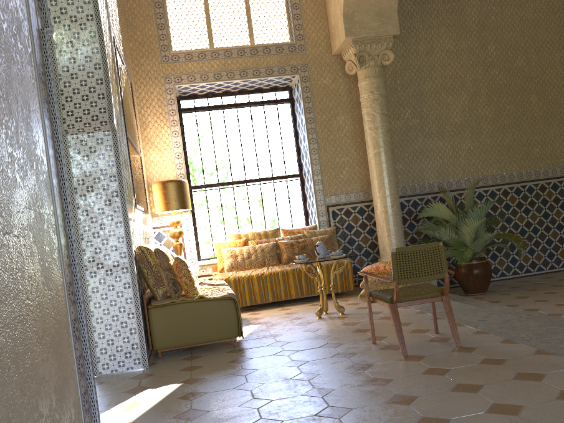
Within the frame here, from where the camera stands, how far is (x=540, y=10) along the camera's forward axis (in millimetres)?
13741

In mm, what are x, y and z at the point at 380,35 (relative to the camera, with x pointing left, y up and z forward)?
(-2088, 3722, 11915)

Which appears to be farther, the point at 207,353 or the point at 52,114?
the point at 207,353

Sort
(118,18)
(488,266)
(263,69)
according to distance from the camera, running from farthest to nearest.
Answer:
(263,69) → (488,266) → (118,18)

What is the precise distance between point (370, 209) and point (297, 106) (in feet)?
9.85

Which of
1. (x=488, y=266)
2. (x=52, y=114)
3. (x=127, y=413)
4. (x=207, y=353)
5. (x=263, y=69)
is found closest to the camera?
(x=52, y=114)

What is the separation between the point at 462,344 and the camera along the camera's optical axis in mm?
6272

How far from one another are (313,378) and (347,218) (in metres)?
7.34

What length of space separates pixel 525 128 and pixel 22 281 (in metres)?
13.3

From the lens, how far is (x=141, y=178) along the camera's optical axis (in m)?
10.9

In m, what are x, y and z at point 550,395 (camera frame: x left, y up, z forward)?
(-2.14, -1.47, 4.37)

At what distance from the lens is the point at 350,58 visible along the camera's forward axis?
12.3 metres

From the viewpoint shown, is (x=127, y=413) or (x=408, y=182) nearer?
(x=127, y=413)

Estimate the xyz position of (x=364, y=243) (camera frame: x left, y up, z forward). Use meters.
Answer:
(-1.90, -0.74, 12.78)

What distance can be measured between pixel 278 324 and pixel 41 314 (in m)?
6.52

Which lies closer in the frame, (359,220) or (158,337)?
(158,337)

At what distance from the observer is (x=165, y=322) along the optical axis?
24.5 feet

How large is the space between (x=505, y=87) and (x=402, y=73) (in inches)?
102

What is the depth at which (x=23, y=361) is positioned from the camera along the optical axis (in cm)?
244

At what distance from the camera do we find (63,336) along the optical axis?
317cm

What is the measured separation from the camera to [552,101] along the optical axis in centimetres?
1370

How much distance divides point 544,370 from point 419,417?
1544 millimetres

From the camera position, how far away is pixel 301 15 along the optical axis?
41.9ft
